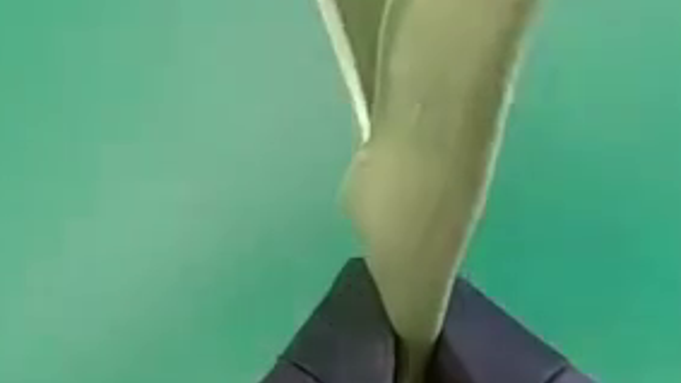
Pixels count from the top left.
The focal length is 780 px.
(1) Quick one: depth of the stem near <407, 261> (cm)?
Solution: 9.5 cm
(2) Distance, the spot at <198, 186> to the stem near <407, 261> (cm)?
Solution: 9.0 cm
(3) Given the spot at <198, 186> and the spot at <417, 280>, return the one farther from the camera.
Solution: the spot at <198, 186>
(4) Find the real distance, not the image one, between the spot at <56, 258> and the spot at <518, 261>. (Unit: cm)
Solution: 10.4 cm
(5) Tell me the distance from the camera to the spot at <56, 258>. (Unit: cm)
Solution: 17.8 cm
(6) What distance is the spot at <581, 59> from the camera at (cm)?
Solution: 16.7 cm
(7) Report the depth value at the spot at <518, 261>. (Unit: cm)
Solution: 16.9 cm
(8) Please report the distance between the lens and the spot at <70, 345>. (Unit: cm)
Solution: 17.9 cm
